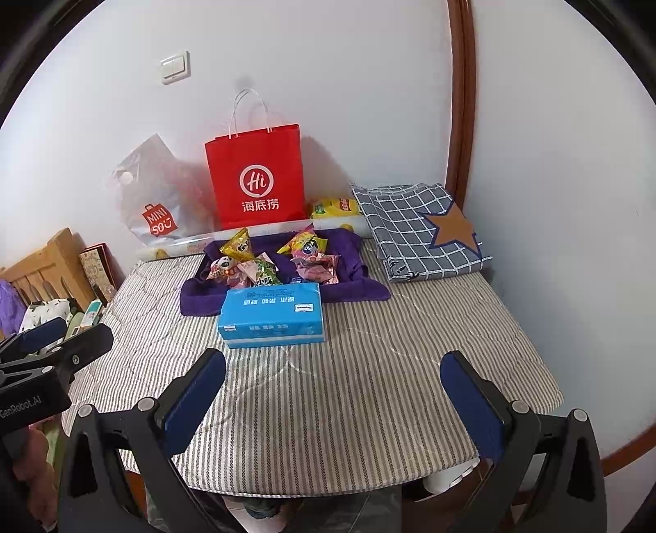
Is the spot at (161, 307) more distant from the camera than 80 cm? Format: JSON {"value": false}
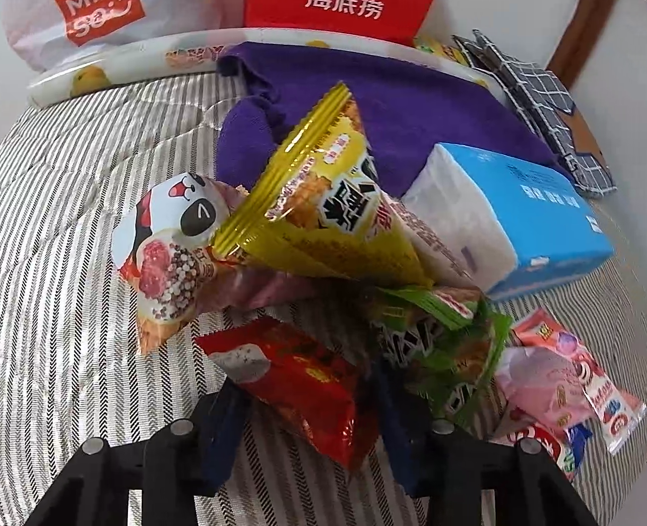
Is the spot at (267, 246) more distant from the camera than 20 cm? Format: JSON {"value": false}
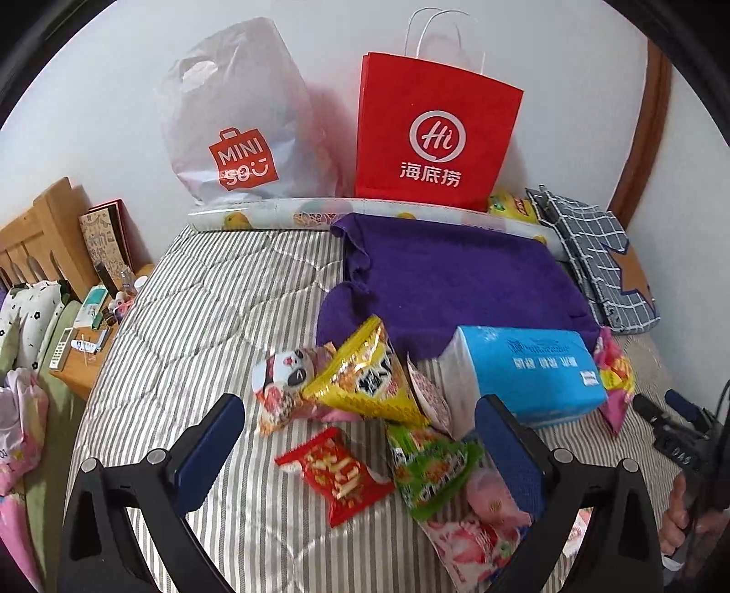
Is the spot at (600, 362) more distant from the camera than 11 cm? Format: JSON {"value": true}
